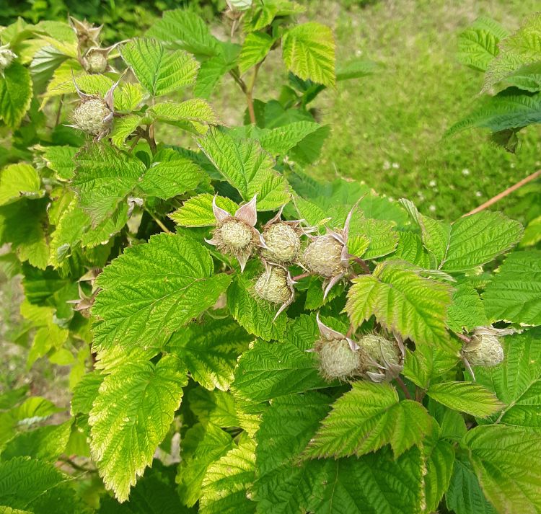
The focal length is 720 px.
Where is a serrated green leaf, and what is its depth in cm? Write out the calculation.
Position in the image: (133, 419)
Endpoints: (106, 486), (162, 357)
Span in the image = sqrt((162 - 106)^2 + (486 - 357)^2) = 141 px
Physical span: about 4.4 cm
Depth = focal length * physical span / span in the image = 720 * 4.4 / 141 = 22.5 cm
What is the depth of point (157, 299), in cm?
21.6
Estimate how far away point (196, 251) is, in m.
0.223
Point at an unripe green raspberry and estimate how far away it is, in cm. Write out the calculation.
Position in the image: (339, 360)
Endpoints: (315, 348), (362, 370)
Span in the image = sqrt((362 - 315)^2 + (370 - 348)^2) = 52 px
Physical span: about 1.4 cm
Depth = focal length * physical span / span in the image = 720 * 1.4 / 52 = 19.4 cm
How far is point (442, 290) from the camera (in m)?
0.188
